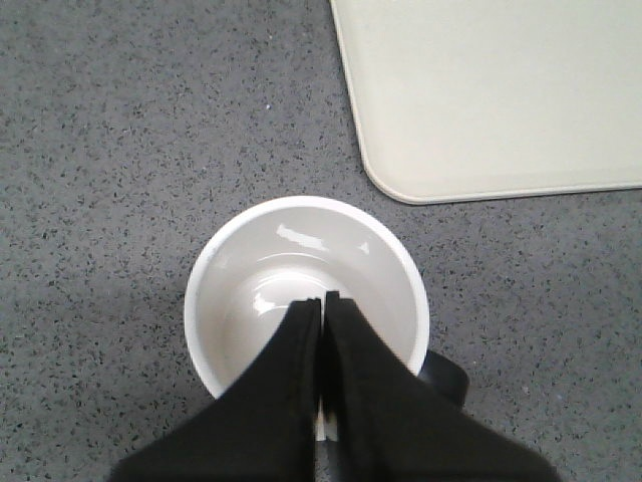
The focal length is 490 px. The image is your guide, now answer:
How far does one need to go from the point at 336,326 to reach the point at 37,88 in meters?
0.29

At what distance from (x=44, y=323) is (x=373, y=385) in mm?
233

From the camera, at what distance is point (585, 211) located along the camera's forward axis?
0.33 metres

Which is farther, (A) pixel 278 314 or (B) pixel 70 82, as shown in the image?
(B) pixel 70 82

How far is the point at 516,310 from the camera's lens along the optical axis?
29.2cm

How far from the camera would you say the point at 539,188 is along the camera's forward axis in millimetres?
318

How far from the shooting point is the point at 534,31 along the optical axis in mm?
383

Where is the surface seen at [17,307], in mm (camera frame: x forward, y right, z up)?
(255, -157, -46)

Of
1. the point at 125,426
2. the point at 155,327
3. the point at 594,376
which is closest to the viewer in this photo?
the point at 125,426

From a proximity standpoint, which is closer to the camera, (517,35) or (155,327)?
(155,327)

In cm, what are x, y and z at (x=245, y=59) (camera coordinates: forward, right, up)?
(33.8, -5.2, 10.9)

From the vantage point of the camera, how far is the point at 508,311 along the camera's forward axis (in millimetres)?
291

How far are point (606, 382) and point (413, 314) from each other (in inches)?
6.32

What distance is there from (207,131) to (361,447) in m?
0.27

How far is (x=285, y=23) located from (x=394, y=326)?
0.800 feet

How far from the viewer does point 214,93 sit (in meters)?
0.32

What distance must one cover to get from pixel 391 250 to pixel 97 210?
6.89 inches

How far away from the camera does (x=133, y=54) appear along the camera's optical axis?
326mm

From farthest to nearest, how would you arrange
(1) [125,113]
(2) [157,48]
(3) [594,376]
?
(2) [157,48] > (1) [125,113] > (3) [594,376]

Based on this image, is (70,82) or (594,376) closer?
(594,376)

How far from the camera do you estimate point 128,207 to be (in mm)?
284

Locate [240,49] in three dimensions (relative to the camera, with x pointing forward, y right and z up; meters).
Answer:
(0.340, -0.056, 0.116)

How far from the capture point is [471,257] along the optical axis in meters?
0.30
